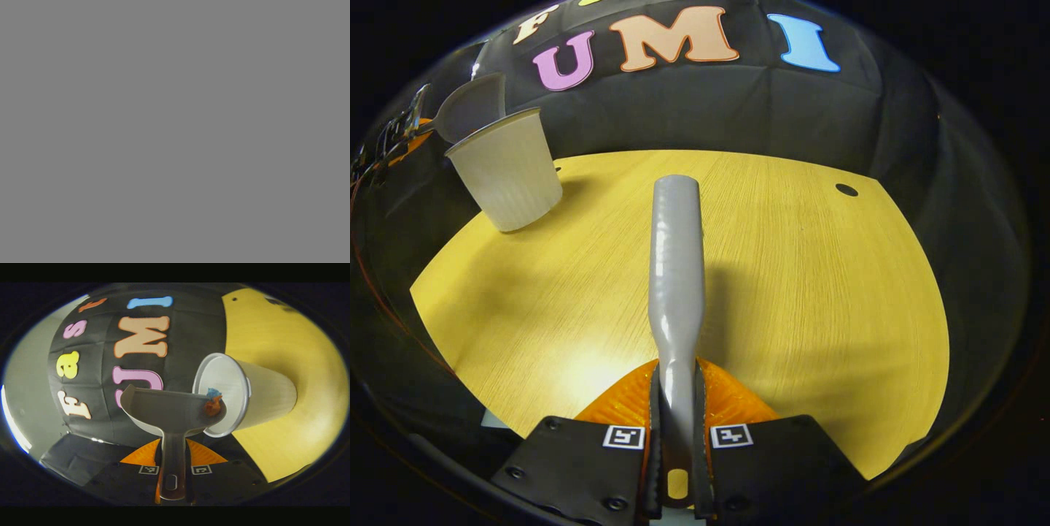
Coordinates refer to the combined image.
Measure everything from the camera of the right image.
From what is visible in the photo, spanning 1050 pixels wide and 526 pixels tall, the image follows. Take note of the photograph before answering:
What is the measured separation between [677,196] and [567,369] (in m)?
0.165

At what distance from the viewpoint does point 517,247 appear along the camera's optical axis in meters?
0.260

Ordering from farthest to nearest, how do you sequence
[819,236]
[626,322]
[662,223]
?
[819,236] > [626,322] > [662,223]

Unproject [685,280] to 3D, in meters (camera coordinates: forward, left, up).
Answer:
(0.120, 0.007, -0.010)

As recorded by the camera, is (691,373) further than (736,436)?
Yes

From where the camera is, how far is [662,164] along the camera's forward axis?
0.413 m

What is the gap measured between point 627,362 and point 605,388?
1.11 inches

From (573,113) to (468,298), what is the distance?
1.901ft

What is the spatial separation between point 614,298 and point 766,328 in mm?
132

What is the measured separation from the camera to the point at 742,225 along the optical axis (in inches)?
10.50

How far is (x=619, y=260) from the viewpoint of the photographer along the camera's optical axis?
233 mm

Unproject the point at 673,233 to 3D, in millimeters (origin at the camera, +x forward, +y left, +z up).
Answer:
(129, 14, 18)

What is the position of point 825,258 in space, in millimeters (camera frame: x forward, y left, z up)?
(231, -134, 9)

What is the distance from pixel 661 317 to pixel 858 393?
0.168 m

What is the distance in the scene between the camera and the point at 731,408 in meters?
0.082

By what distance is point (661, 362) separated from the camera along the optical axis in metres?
0.106

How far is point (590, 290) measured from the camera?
0.207 meters

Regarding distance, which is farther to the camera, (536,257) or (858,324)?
(536,257)

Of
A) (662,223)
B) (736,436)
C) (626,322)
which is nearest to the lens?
(736,436)

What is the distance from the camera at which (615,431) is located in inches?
2.18

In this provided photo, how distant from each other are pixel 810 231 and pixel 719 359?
0.197 meters

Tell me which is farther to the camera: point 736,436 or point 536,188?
point 536,188

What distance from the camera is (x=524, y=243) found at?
0.266 metres
